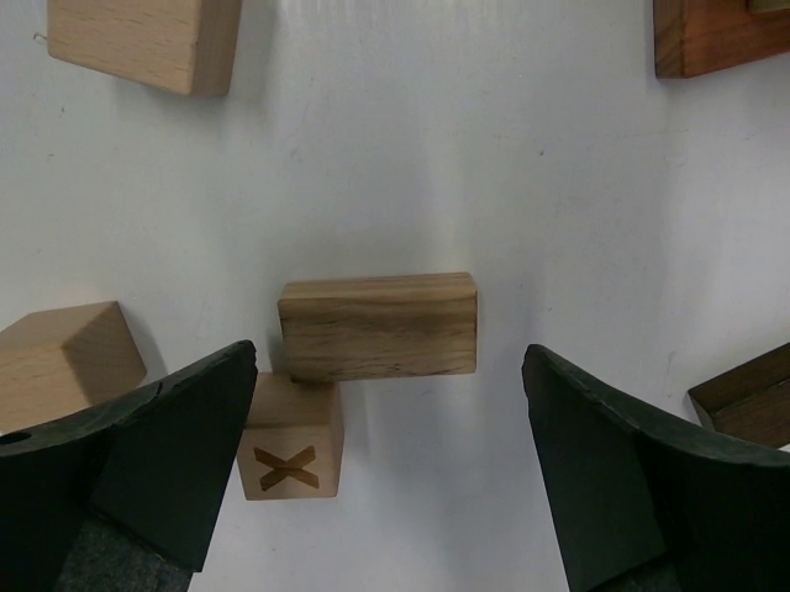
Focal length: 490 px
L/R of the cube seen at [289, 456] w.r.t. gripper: left
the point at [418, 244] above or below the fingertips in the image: above
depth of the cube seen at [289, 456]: 14.7 centimeters
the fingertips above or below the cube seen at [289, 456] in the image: above
